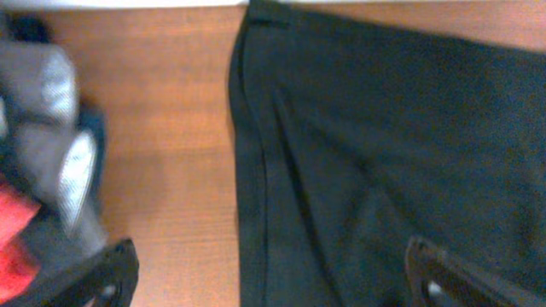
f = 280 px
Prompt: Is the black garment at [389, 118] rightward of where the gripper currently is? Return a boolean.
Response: True

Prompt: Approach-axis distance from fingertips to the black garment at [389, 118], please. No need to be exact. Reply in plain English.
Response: The forward distance from the fingertips along the gripper's pointing direction to the black garment at [389, 118] is 0.22 m.

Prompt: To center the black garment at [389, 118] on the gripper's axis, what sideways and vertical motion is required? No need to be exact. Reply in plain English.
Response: The alignment correction needed for the black garment at [389, 118] in the gripper frame is 0.13 m to the right and 0.03 m down.

